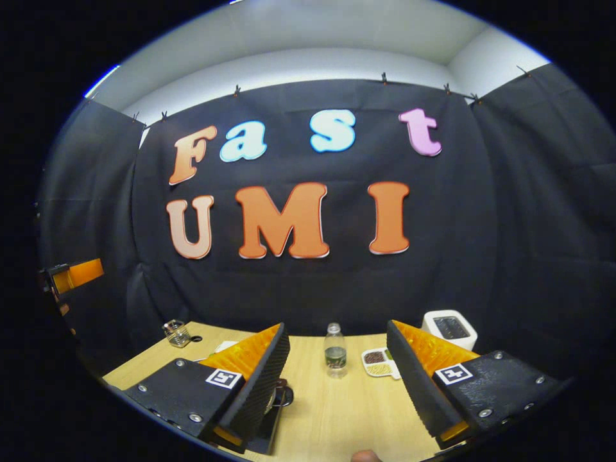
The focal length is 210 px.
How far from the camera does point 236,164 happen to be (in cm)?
76.2

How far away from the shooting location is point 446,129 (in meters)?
0.683

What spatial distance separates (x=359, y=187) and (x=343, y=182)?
0.195 feet

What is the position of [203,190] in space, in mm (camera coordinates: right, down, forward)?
(-448, -195, 776)

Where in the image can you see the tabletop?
(339, 410)

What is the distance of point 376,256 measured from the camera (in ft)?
2.413

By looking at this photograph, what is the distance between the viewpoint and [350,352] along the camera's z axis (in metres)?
0.564

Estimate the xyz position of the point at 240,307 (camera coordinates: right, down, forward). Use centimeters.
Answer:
(-29.5, 35.9, 78.4)

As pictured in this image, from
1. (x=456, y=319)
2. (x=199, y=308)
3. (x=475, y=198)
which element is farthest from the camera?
(x=199, y=308)

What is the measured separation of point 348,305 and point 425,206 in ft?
1.781

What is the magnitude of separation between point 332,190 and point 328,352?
1.926 ft

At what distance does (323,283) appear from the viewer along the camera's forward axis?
0.754 m

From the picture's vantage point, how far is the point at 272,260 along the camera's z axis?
0.761 meters

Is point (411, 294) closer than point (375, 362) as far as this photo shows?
No

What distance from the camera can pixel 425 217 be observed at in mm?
707

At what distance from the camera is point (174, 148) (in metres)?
0.791

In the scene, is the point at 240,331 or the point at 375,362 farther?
the point at 240,331

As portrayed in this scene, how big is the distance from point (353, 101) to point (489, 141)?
2.287 feet
